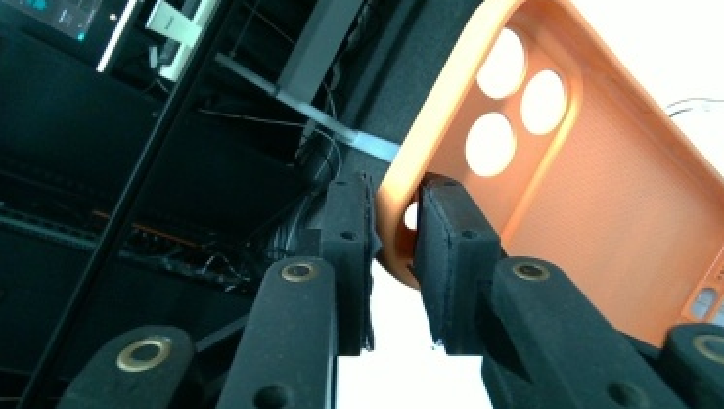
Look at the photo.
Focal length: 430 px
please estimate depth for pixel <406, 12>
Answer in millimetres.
I'd estimate 1767 mm.

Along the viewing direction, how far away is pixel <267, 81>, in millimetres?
About 1433 mm.

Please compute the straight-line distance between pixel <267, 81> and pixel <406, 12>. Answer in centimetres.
Best guess: 71.3 cm.

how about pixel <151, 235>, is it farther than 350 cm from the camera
no

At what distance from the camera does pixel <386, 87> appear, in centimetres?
Around 166.7 cm.

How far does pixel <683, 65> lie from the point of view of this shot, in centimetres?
Depth: 21.1 cm.

